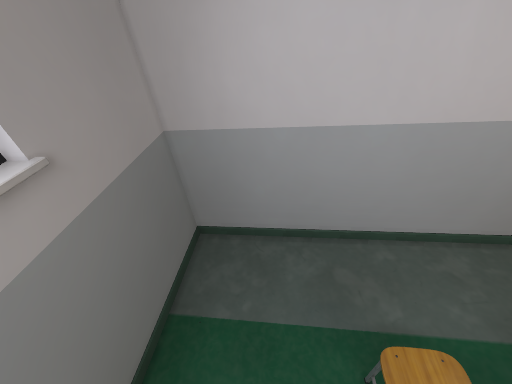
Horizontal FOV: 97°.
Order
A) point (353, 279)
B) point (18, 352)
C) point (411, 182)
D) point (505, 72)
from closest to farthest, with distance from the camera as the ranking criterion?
point (18, 352)
point (505, 72)
point (411, 182)
point (353, 279)

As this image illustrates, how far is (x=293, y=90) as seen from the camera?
1366mm

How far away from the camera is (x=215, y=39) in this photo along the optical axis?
1246 mm

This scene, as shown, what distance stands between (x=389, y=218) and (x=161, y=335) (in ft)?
6.516

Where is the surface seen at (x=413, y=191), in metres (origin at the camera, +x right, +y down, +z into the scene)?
(1.199, -0.004, 1.722)

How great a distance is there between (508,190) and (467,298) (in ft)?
2.726

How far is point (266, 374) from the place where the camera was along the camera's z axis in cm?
137.2

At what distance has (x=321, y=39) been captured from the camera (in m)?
1.193

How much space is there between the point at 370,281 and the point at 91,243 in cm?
186.8

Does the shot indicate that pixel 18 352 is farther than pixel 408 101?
No

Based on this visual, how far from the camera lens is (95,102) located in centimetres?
104.9

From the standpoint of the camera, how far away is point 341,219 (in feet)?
6.516

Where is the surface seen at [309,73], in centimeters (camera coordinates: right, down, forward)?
(30.7, -68.1, 129.9)

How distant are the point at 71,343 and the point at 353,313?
1618 millimetres

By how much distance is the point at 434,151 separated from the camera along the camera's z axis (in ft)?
4.944

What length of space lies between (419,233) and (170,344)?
7.104ft

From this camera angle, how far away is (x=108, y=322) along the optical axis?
1.138m

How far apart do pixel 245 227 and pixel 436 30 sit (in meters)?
1.854

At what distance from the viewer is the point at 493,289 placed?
1.655 m

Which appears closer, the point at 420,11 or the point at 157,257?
the point at 420,11

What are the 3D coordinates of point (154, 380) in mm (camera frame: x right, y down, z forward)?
(-624, 1160, 1391)

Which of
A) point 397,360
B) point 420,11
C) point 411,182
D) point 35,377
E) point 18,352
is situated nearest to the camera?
point 18,352

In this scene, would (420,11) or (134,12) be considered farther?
(134,12)
